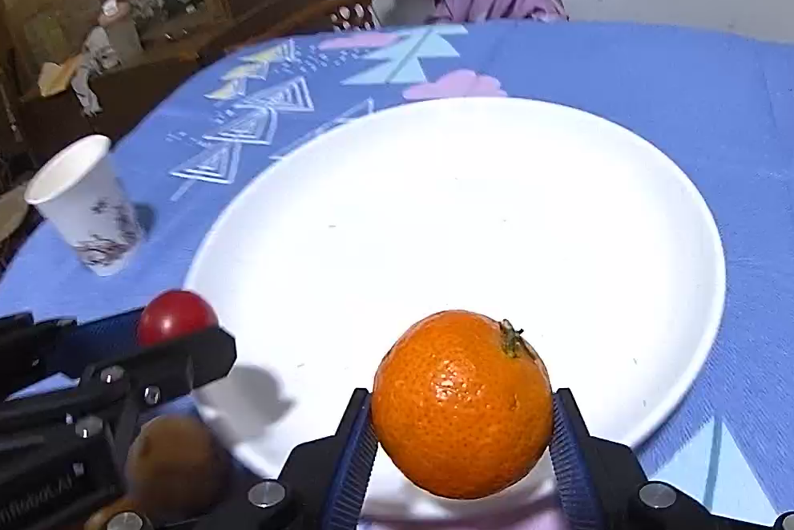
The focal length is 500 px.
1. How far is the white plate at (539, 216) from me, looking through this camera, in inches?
I'd say 10.4 inches.
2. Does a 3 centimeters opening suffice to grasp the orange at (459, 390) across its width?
No
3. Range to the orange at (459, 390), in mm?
The orange at (459, 390) sits about 103 millimeters away.
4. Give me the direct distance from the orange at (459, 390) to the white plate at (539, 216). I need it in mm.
The distance is about 175 millimeters.
